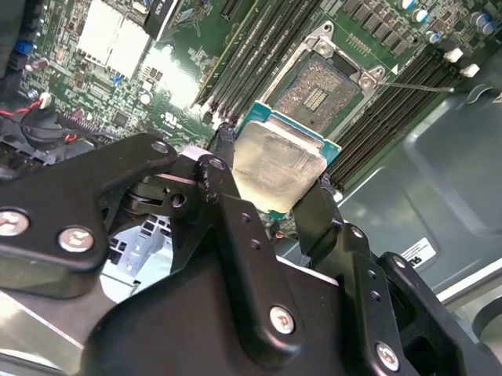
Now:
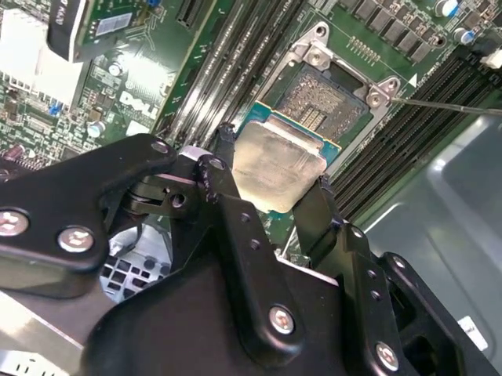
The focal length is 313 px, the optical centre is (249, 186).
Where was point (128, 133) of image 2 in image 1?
[171, 102]
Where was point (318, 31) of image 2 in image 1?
[325, 28]
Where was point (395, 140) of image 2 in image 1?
[380, 115]
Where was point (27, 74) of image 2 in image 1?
[101, 52]
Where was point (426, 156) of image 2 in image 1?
[403, 129]
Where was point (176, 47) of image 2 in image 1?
[216, 35]
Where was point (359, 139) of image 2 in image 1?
[352, 114]
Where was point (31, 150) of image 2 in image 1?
[89, 113]
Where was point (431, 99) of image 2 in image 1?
[409, 83]
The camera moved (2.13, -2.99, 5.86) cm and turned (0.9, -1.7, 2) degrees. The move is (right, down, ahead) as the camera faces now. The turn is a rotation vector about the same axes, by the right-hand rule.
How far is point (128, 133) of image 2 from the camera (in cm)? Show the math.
In image 1: (171, 102)
Lens distortion: small
Without the rotation = (171, 102) rotated by (-0.9, 1.7, -2) degrees = (178, 110)
Disparity in x = 178 - 128 = 50 px
Pixels from centre = 178 - 249 = -71 px
Depth = (focal length × move right - pixels from centre × move ahead) / disparity = (313 × 2.13 - (-71) × 5.86) / 50 = (666.69 - (-416.06)) / 50 = 1082.75 / 50 = 21.7 cm
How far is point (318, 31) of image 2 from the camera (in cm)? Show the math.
In image 1: (325, 28)
Lens distortion: small
Without the rotation = (325, 28) rotated by (-0.9, 1.7, -2) degrees = (329, 30)
Disparity in x = 329 - 318 = 11 px
Pixels from centre = 329 - 249 = 80 px
Depth = (focal length × move right - pixels from centre × move ahead) / disparity = (313 × 2.13 - 80 × 5.86) / 11 = (666.69 - 468.8) / 11 = 197.89 / 11 = 18.0 cm
